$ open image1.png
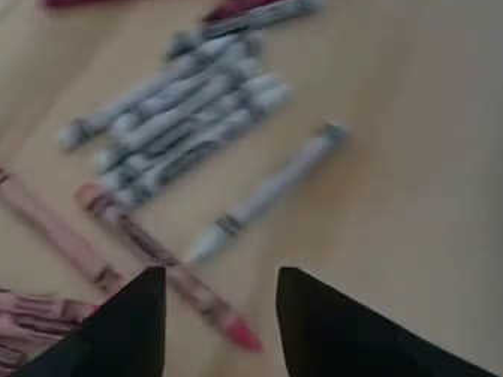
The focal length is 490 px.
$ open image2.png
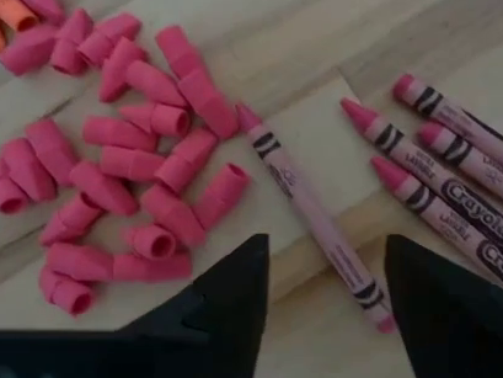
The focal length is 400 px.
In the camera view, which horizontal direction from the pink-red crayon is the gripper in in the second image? Left.
